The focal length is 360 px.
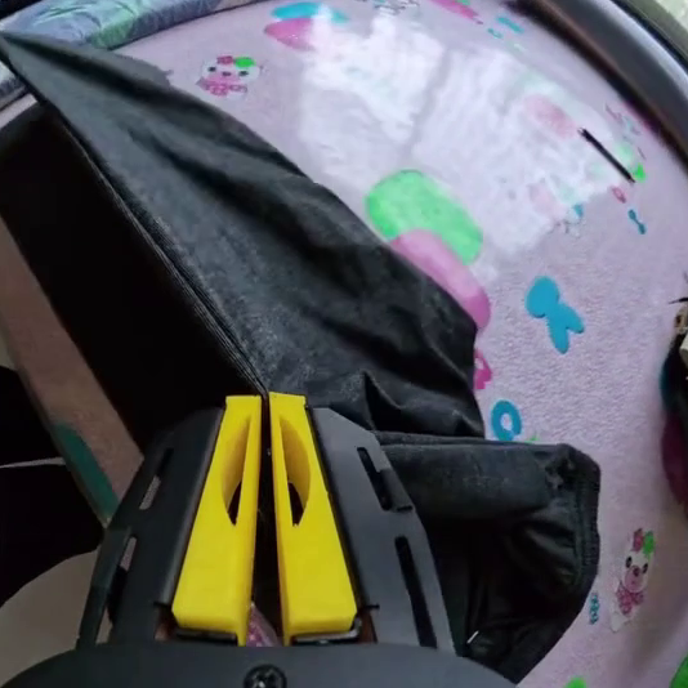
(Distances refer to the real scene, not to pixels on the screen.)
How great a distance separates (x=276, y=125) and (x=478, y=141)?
0.296 metres

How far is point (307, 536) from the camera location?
6.9 centimetres

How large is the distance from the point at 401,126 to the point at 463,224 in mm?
172

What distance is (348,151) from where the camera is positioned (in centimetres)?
44.1

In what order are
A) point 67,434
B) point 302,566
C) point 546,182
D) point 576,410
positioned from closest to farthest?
1. point 302,566
2. point 67,434
3. point 576,410
4. point 546,182

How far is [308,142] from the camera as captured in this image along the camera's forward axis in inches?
17.31

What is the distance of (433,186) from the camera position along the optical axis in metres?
0.448

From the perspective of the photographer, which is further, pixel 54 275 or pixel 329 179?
pixel 329 179

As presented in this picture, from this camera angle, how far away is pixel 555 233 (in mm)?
478

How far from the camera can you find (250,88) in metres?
0.465

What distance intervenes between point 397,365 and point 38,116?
63.6 centimetres

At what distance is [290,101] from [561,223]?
0.421 meters

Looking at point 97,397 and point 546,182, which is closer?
point 97,397

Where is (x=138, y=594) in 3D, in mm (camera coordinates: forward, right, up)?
(48, -36, -45)

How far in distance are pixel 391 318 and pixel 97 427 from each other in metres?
0.307

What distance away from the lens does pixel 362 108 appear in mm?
475

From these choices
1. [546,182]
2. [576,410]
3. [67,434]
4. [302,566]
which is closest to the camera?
[302,566]

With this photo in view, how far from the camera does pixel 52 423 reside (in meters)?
0.276

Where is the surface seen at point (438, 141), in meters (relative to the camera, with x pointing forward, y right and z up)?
(0.480, 0.144, 0.287)

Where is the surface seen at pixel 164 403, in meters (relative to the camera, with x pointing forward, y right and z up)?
(0.301, -0.164, -0.052)

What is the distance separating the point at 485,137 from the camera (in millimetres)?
509
